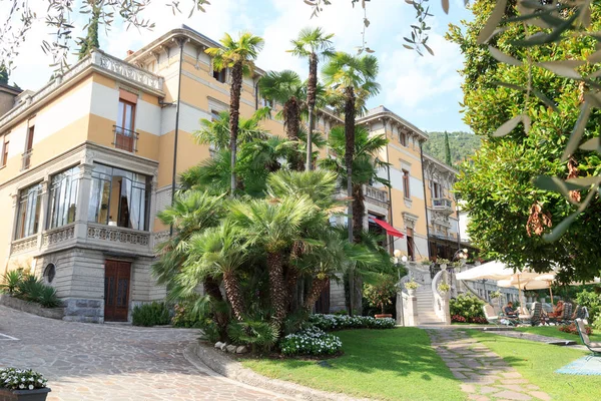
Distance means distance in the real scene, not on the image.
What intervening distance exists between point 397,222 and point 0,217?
24486mm

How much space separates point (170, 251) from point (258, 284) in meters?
2.46

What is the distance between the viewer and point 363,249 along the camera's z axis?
13078mm

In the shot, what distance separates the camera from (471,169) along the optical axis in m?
8.91

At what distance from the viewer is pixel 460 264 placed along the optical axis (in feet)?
95.3

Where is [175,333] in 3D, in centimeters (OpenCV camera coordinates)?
(-421, 448, 1658)

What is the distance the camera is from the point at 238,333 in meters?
11.3

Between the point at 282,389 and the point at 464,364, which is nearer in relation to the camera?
the point at 282,389

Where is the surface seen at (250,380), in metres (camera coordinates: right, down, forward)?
(-0.99, 3.60, 9.84)

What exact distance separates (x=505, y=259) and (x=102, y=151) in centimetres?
1820

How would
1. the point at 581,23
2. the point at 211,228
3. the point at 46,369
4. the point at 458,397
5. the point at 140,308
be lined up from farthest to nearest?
the point at 140,308
the point at 211,228
the point at 46,369
the point at 458,397
the point at 581,23

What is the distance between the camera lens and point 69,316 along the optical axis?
19406 millimetres

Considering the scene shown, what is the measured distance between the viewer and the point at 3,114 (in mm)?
30281

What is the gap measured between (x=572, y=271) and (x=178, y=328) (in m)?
14.3

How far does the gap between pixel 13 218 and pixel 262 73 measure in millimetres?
15227

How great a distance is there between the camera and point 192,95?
24.4 m

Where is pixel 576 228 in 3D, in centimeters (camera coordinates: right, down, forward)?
(399, 40, 711)

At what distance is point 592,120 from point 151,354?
10622mm

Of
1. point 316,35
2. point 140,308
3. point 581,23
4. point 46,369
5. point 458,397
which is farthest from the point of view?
point 140,308

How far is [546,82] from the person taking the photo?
7.91m

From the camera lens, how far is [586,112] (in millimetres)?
1542

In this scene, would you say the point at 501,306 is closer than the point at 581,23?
No

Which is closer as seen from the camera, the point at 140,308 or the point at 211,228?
the point at 211,228
